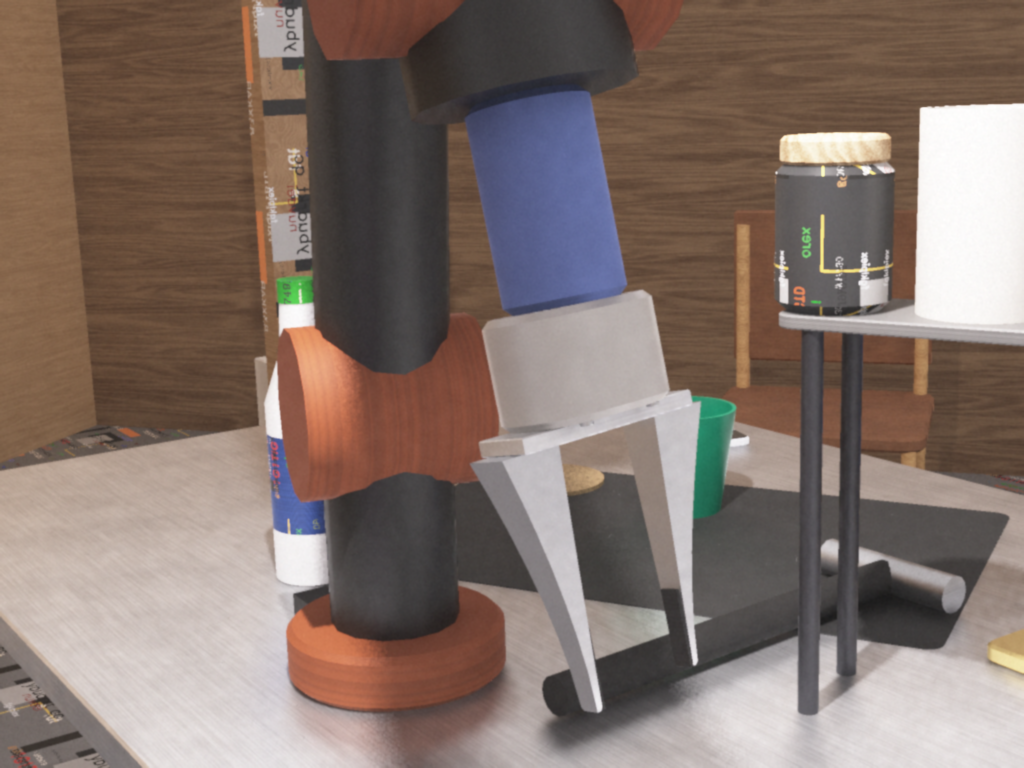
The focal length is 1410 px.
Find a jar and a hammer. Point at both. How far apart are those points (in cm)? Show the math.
Jar: pixel (834, 224), depth ~ 76.6 cm
Hammer: pixel (760, 624), depth ~ 92.4 cm
Offset across the image ~ 24.4 cm
Depth offset = 92.4 - 76.6 = 15.8 cm
Straight-line distance = sqrt(offset across the image**2 + depth offset**2) = sqrt(24.4**2 + 15.8**2) = 29.1 cm
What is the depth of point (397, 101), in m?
0.79
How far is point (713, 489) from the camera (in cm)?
120.5
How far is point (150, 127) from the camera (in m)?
4.67
